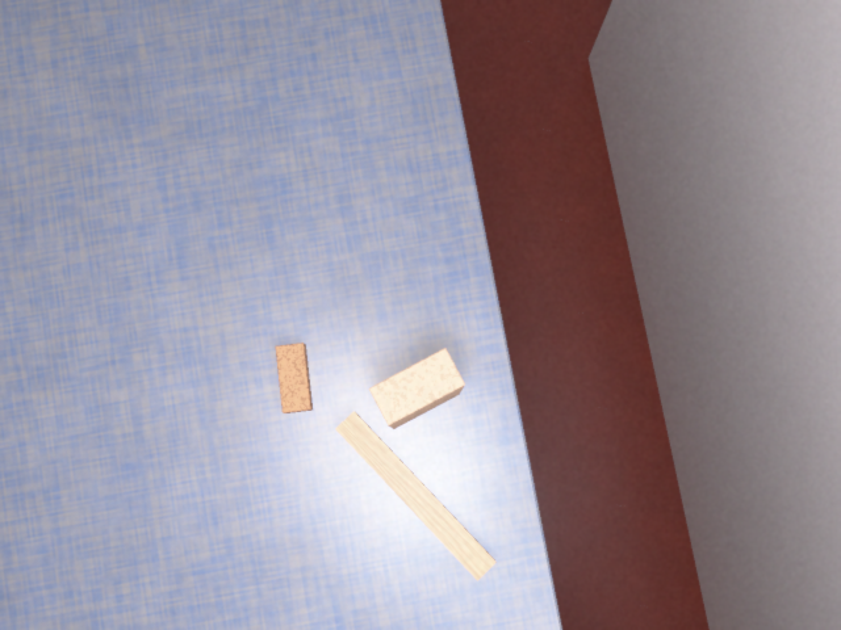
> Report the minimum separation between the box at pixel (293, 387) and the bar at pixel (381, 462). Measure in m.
0.025
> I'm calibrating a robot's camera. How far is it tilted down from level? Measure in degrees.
83
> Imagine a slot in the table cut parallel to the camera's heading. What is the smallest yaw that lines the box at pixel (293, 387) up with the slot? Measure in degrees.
5
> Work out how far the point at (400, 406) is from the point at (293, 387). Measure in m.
0.149
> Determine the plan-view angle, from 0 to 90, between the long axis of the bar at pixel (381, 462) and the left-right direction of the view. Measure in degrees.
46
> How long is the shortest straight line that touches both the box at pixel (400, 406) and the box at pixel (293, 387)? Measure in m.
0.054
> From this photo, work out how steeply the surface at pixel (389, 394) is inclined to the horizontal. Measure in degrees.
0
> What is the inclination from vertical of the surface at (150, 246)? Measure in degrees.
90
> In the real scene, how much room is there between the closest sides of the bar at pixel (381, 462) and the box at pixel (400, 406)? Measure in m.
0.013
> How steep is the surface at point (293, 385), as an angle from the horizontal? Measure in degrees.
0
